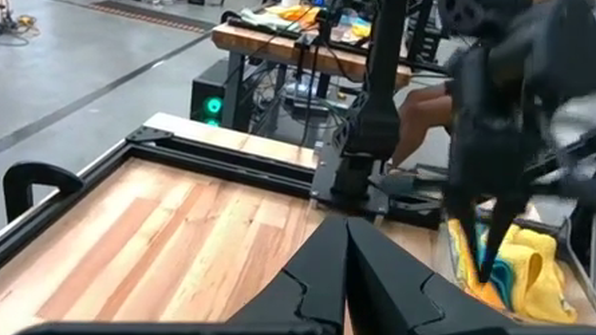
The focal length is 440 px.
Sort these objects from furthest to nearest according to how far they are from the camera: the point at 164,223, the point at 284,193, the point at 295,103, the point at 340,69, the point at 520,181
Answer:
the point at 295,103 → the point at 340,69 → the point at 284,193 → the point at 164,223 → the point at 520,181

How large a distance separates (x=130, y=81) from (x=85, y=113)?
0.69 m

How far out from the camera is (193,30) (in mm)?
5127

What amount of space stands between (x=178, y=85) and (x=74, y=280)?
330.0 centimetres

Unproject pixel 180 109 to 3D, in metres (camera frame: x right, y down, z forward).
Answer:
(-0.854, -0.424, 3.179)

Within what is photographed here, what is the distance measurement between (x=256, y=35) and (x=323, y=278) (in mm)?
1756

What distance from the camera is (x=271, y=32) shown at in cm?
177.9

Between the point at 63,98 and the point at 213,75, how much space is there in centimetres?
138.0

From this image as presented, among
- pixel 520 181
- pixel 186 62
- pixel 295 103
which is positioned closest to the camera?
pixel 520 181

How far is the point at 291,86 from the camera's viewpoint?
9.898ft

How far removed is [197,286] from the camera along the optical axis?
20.01 inches

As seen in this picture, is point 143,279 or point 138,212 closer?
point 143,279

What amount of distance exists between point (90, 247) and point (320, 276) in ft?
1.74

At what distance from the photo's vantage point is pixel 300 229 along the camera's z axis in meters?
0.64

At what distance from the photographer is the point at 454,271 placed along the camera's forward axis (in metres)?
0.61

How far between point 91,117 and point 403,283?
309.4cm

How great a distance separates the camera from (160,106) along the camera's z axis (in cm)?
316.4

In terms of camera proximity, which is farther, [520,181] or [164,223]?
[164,223]

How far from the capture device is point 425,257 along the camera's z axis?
0.63 metres

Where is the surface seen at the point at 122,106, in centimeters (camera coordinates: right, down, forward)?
(-122.0, -42.5, 305.1)

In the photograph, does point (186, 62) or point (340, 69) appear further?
point (186, 62)

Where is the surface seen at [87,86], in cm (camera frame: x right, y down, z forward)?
(-155.9, -60.2, 325.2)

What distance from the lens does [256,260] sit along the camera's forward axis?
22.13 inches
